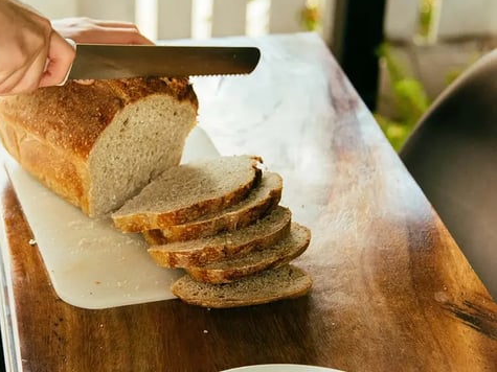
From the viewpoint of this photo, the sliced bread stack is 1.3 meters away.
